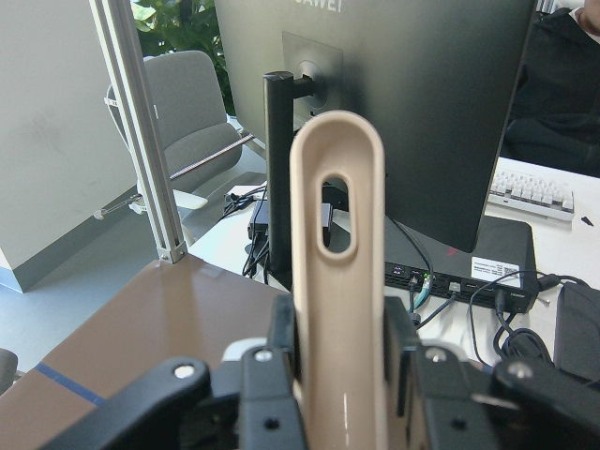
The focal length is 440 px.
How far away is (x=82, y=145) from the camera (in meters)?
1.78

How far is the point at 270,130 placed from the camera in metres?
0.60

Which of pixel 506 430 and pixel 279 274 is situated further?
pixel 279 274

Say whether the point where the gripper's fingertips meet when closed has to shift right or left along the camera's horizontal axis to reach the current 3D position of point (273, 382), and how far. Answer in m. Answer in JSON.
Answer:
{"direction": "left", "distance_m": 0.019}

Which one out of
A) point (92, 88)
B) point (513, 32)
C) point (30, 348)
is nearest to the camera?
point (513, 32)

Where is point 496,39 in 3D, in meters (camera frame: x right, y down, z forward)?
(0.174, -0.169, 0.402)

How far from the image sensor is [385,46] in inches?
19.46

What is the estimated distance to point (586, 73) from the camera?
1114mm

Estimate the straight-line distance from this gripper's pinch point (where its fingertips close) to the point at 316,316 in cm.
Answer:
1.0

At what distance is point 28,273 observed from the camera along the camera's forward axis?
183.6 centimetres

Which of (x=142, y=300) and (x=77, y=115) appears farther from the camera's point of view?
(x=77, y=115)

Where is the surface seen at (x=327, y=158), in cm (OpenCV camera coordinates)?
(0.8, -2.5, 16.8)

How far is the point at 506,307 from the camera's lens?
64.9 cm

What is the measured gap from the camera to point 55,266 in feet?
6.38

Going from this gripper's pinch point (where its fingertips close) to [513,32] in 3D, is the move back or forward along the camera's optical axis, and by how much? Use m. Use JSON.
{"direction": "forward", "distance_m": 0.230}

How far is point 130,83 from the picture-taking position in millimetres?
502

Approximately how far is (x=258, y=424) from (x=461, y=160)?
474mm

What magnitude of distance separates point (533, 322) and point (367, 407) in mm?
584

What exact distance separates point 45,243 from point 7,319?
1.085 feet

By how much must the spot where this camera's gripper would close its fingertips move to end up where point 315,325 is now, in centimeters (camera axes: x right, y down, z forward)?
(-0.8, -0.1, 0.3)

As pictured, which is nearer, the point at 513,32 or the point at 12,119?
the point at 513,32

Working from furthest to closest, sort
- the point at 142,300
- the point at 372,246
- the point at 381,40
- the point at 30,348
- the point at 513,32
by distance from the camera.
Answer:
the point at 30,348 → the point at 142,300 → the point at 381,40 → the point at 513,32 → the point at 372,246

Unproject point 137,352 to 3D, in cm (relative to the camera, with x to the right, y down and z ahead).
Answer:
(-20.5, 15.5, 52.9)

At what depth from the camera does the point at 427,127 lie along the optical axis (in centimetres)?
51.2

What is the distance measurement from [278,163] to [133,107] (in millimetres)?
204

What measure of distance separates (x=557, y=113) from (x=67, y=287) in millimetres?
1937

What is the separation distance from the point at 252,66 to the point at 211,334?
1.413 ft
